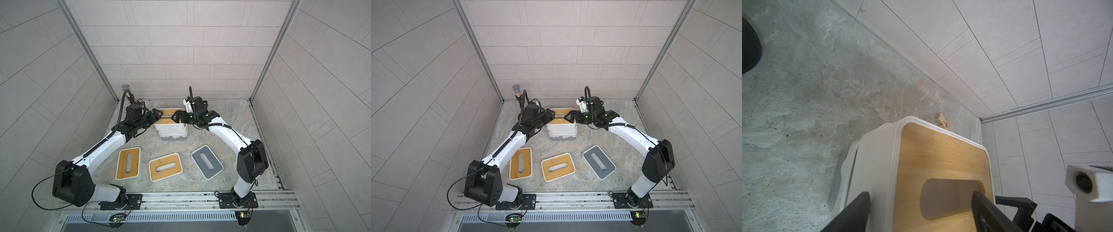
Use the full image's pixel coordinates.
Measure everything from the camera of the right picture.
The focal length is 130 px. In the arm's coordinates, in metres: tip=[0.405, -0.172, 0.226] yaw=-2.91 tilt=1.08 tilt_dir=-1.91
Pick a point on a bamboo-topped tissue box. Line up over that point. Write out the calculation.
Bamboo-topped tissue box: at (942, 153)
Where the gripper would land: (913, 194)
Error right in the image ≈ 0.034 m
Error up in the image ≈ 0.032 m
Image right, in the arm's axes = (cos(yaw), sin(yaw)) = (cos(-2.91), sin(-2.91)) = (-0.973, -0.230)
Image up, in the arm's axes = (-sin(yaw), cos(yaw)) = (0.230, -0.973)
Move = error right * image right + error up * image up = 0.034 * (-0.973, -0.230) + 0.032 * (0.230, -0.973) = (-0.026, -0.039) m
New position = tip + move = (0.405, -0.172) + (-0.026, -0.039) = (0.379, -0.211) m
Length of the move = sqrt((-0.026)^2 + (-0.039)^2) = 0.047 m
Already lined up (within 0.02 m)? 0.047 >= 0.02, so no
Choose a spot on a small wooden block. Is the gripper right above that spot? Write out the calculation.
Small wooden block: at (942, 120)
Where the gripper would land: (913, 194)
Error right in the image ≈ 0.290 m
Error up in the image ≈ 0.187 m
Image right, in the arm's axes = (cos(yaw), sin(yaw)) = (cos(-2.91), sin(-2.91)) = (-0.973, -0.230)
Image up, in the arm's axes = (-sin(yaw), cos(yaw)) = (0.230, -0.973)
Move = error right * image right + error up * image up = 0.290 * (-0.973, -0.230) + 0.187 * (0.230, -0.973) = (-0.239, -0.249) m
New position = tip + move = (0.405, -0.172) + (-0.239, -0.249) = (0.166, -0.421) m
Length of the move = sqrt((-0.239)^2 + (-0.249)^2) = 0.345 m
Lined up (within 0.02 m)? 0.345 >= 0.02, so no
